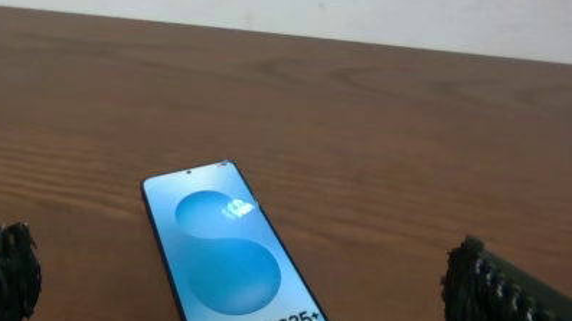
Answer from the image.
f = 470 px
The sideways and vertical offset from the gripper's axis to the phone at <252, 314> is 0.7 centimeters right and 14.5 centimeters down.
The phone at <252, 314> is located 18.2 centimeters from the end effector's fingertips.
